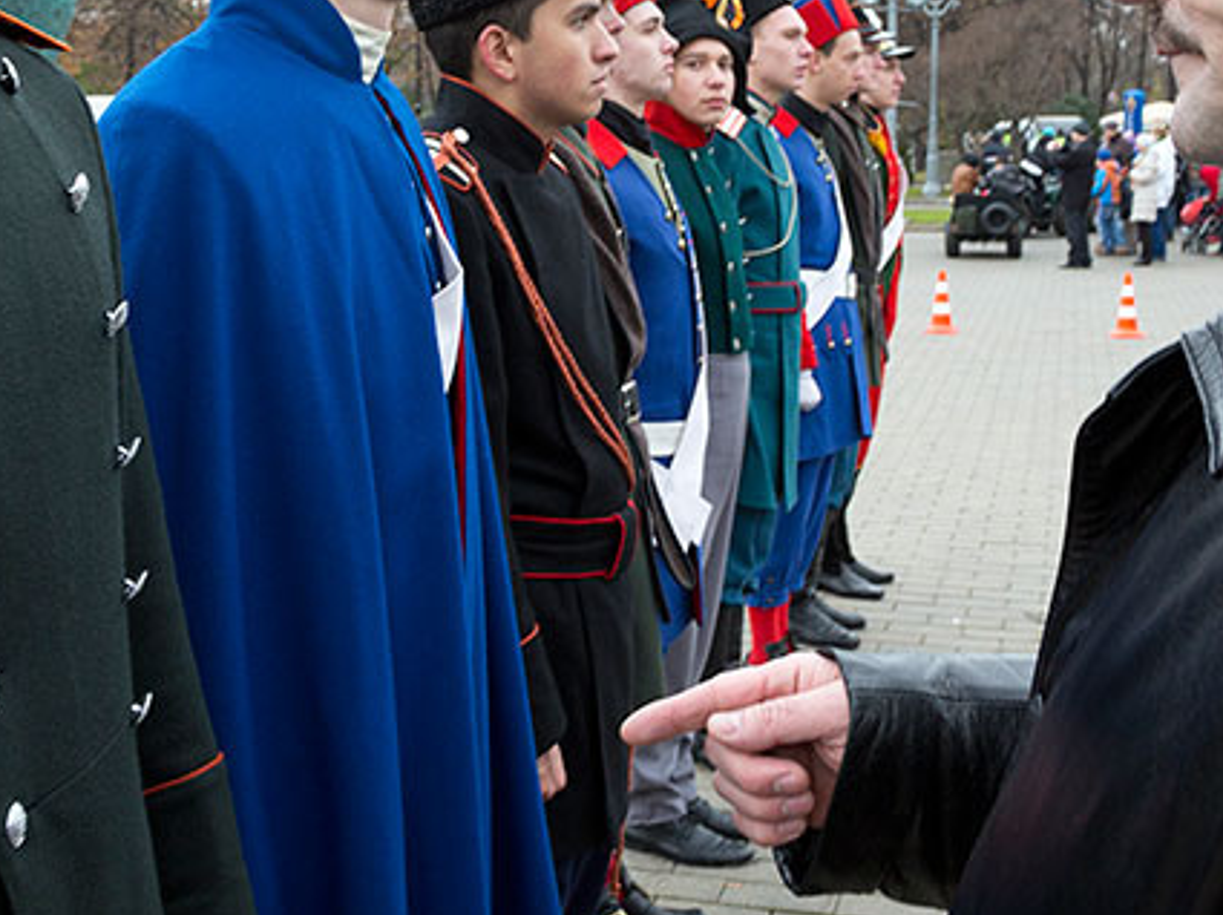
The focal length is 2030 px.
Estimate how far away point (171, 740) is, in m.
1.908
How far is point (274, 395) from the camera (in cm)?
220.8
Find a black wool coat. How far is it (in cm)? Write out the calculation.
Location: (553, 456)
Edge pixels: (496, 105), (611, 841)
Apparent span = √((611 − 496)² + (841 − 105)²) = 745 px
Actual span ≈ 110.1 cm
Depth = focal length × actual span ÷ apparent span = 2030 × 110.1 ÷ 745 = 300.0 cm
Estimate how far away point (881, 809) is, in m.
1.672
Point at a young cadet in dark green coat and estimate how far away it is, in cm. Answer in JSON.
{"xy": [769, 312], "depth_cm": 471.1}
